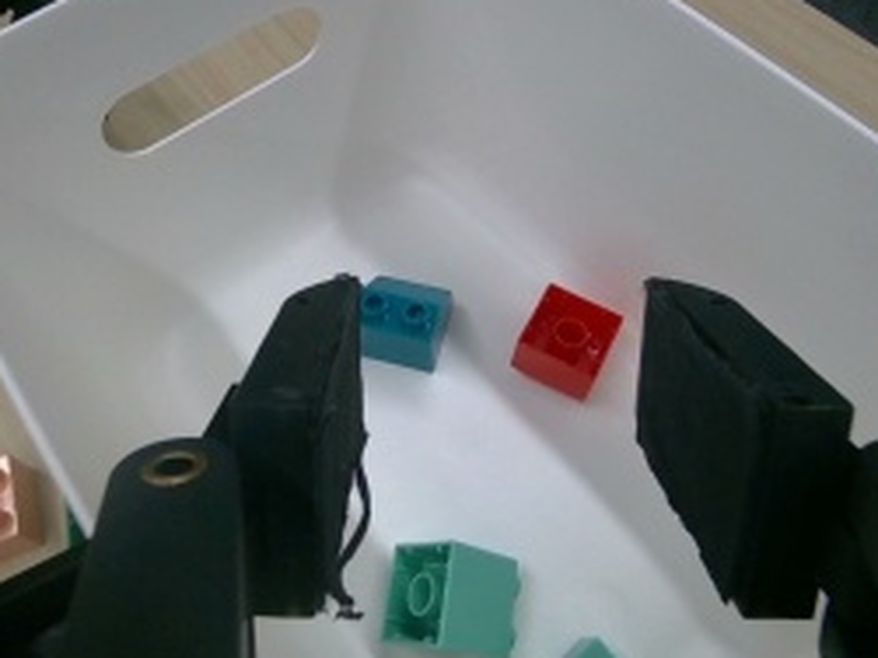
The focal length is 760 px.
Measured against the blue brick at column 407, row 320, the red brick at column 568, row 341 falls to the right in the image.
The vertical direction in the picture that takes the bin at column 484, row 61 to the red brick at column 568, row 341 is down.
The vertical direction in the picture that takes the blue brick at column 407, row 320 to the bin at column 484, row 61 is up.
